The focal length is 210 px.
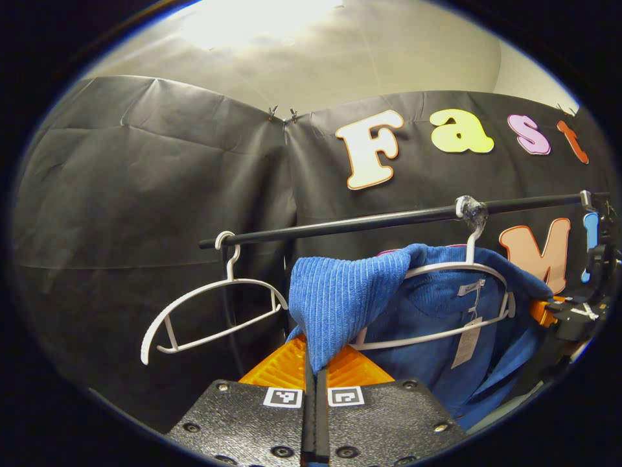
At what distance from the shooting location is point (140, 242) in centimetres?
31.9

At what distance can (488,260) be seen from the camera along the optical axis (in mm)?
168

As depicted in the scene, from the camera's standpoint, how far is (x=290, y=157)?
877 mm

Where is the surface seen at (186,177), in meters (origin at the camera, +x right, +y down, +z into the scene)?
(-0.325, -0.167, 0.455)

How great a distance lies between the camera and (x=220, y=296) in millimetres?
444

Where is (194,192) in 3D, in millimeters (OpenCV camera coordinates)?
(-301, -119, 465)

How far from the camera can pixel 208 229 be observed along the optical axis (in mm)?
477

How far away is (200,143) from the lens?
1.682ft

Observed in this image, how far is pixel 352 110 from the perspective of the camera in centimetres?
74.3

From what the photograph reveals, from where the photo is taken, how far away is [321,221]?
750 mm

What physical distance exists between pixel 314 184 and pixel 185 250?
55.1cm

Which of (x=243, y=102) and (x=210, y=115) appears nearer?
(x=210, y=115)

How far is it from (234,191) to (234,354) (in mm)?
495

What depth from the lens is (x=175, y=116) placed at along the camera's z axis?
0.442 meters

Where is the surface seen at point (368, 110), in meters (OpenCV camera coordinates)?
(0.238, -0.581, 0.697)

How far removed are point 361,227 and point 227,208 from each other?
43.2cm

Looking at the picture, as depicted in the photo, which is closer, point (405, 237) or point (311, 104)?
point (405, 237)

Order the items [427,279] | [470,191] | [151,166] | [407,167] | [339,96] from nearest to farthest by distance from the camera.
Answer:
[427,279]
[151,166]
[470,191]
[407,167]
[339,96]

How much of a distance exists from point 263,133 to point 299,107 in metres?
0.391

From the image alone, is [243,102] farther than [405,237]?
Yes

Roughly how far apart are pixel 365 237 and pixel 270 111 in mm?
842

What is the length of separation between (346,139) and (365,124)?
100mm

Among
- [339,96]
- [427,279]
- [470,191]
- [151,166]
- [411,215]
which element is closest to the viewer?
[427,279]
